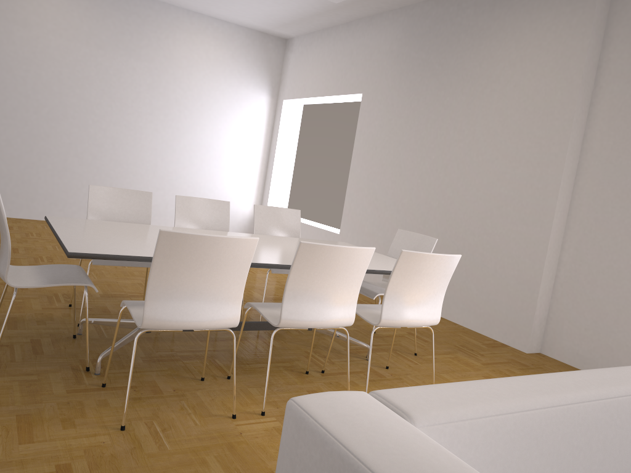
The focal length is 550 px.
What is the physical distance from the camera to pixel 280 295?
5591 millimetres

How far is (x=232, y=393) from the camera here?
302cm

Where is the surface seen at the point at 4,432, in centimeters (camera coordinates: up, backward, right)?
(-87, -228, -130)

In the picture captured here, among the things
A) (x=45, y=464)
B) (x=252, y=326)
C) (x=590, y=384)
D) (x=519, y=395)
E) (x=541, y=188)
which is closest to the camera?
(x=519, y=395)

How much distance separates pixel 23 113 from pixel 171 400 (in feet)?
20.7

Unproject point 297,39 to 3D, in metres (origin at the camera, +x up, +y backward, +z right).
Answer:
(3.09, -9.10, -0.30)

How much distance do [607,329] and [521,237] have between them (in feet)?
3.45

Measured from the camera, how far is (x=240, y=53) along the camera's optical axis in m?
9.05

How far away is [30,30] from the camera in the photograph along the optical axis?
7490mm

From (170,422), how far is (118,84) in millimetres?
6753

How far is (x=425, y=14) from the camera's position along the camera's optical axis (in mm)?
6423

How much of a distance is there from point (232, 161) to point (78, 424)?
713 centimetres

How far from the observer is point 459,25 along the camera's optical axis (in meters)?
5.93

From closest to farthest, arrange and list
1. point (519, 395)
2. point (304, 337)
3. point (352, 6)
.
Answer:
1. point (519, 395)
2. point (304, 337)
3. point (352, 6)

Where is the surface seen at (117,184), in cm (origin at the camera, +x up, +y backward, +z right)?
(62, -839, -304)

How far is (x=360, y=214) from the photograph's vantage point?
23.5 ft

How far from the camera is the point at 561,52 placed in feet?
15.9

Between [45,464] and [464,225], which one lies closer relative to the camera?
[45,464]

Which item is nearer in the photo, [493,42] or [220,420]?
[220,420]

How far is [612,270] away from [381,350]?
201 cm

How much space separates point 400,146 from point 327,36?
2.67 m

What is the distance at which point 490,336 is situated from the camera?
522cm

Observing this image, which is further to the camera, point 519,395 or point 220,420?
point 220,420
